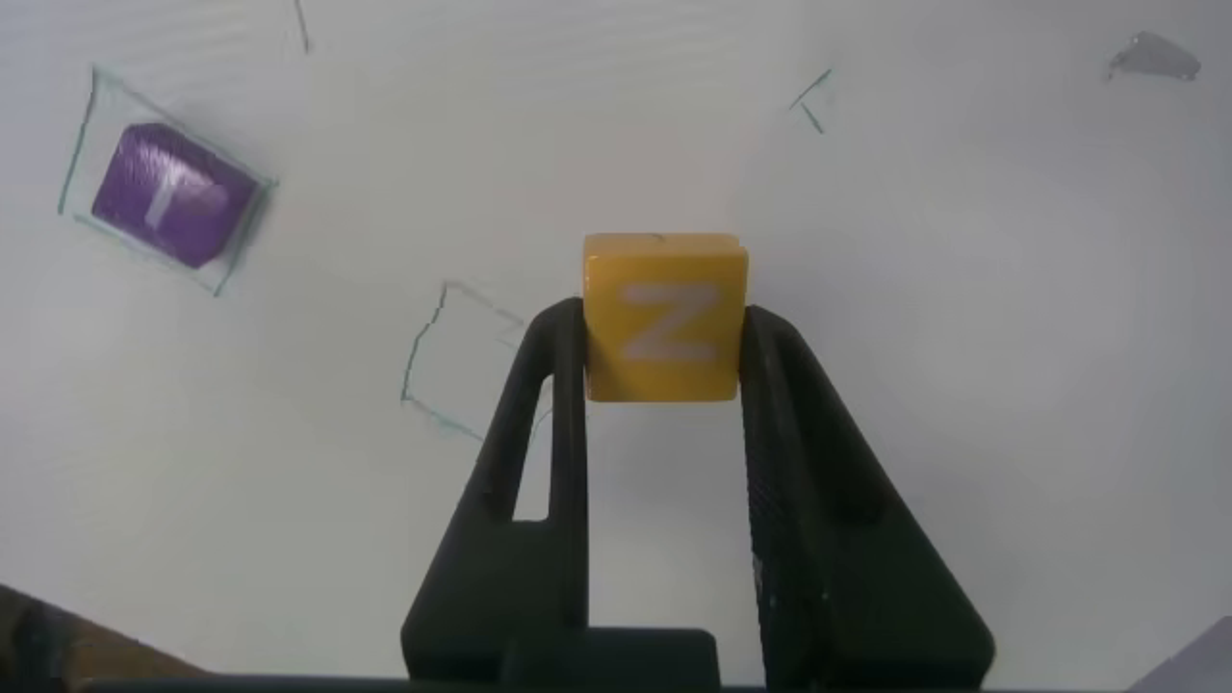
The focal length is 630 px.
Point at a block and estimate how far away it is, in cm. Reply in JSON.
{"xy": [665, 280], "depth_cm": 11.3}
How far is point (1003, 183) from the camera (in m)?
0.202
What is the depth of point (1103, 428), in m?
0.244
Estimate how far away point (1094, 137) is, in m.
0.197
